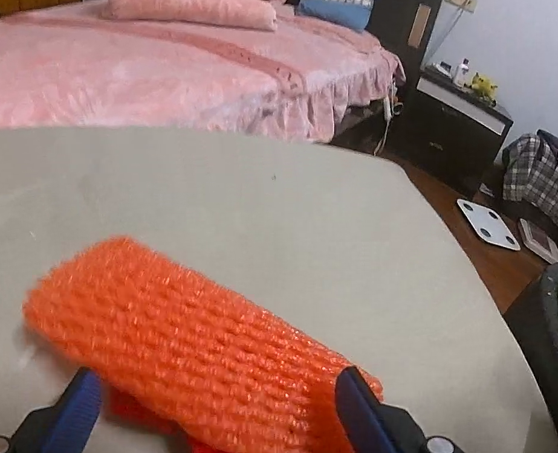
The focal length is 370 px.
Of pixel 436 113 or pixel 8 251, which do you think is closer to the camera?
pixel 8 251

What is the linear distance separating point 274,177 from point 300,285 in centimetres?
11.2

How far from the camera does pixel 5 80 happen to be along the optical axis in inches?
18.97

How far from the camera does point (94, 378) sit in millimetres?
96

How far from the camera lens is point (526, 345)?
0.223m

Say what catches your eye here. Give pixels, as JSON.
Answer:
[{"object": "orange foam net", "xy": [198, 349]}]

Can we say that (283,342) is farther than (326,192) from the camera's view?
No

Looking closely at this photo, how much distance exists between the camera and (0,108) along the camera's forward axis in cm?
39.1

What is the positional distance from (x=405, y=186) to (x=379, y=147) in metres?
1.475

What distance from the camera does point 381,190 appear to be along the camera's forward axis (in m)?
0.320

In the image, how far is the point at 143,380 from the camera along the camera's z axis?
0.362 feet

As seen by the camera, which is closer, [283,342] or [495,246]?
[283,342]

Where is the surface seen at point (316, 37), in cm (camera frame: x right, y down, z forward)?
(18.2, -79.8, 142.4)

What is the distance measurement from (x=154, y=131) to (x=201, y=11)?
103.5 cm

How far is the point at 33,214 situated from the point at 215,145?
0.159 meters

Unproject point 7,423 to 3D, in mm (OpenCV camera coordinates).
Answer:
(-103, 73, 99)

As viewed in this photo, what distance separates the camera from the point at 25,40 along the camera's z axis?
0.750 metres

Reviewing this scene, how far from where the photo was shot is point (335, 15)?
1.647 meters
